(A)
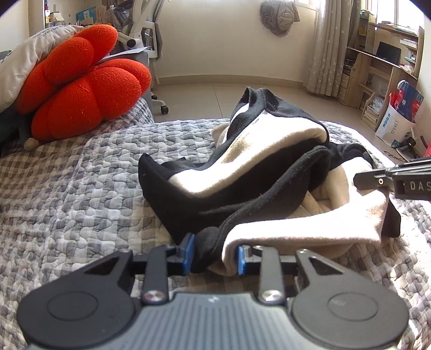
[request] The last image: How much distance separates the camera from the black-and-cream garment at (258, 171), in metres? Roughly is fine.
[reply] 0.17
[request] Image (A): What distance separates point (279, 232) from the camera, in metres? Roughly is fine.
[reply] 0.12
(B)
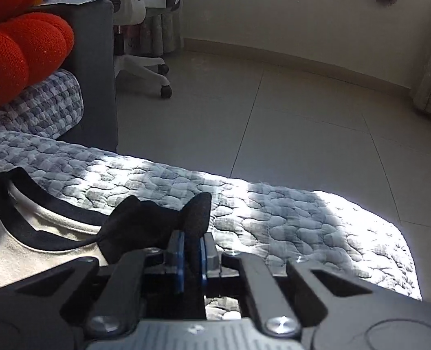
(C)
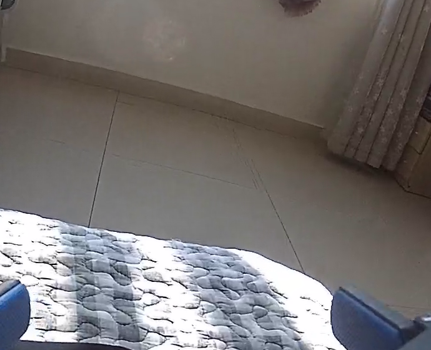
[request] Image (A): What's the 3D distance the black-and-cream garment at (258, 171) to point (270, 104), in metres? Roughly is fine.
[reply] 0.10
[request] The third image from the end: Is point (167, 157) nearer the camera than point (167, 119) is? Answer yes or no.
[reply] yes
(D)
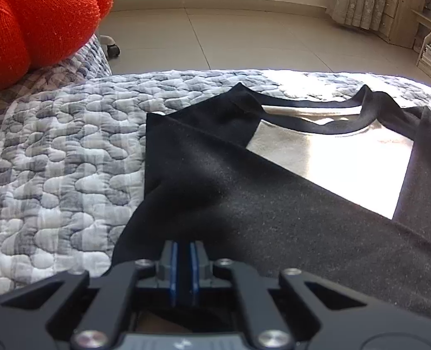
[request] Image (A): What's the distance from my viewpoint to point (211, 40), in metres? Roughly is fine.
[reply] 1.66
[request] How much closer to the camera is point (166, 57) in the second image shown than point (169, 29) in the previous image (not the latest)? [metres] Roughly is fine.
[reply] 0.30
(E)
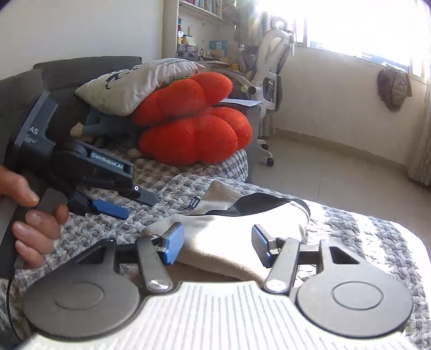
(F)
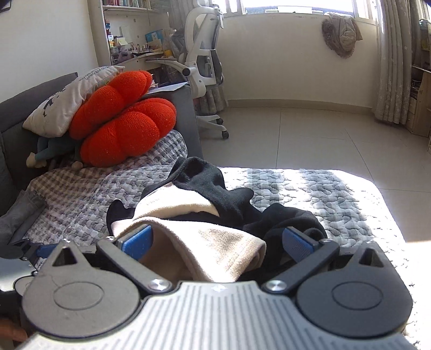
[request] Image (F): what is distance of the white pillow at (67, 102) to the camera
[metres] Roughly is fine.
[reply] 0.48
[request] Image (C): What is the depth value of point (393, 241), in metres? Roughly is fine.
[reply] 1.66
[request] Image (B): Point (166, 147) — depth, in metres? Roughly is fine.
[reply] 1.07
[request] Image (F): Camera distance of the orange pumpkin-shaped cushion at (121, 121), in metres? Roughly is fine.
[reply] 0.52
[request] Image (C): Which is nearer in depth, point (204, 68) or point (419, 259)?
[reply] point (419, 259)
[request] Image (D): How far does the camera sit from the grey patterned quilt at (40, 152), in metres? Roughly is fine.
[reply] 0.22
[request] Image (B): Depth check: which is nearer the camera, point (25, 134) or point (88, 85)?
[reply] point (25, 134)
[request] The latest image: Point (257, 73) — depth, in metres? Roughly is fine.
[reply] 1.90
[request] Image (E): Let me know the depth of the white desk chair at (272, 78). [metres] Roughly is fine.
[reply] 1.19
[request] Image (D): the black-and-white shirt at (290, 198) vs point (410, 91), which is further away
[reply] point (410, 91)
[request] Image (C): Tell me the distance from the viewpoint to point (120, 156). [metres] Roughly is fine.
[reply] 1.56
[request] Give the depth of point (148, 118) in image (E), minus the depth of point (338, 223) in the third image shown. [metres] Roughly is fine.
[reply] -1.10
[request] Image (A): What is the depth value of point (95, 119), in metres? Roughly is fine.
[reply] 0.36
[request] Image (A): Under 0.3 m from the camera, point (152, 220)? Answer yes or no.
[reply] yes
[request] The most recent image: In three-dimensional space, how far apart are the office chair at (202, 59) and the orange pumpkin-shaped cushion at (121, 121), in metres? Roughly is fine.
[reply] 0.94
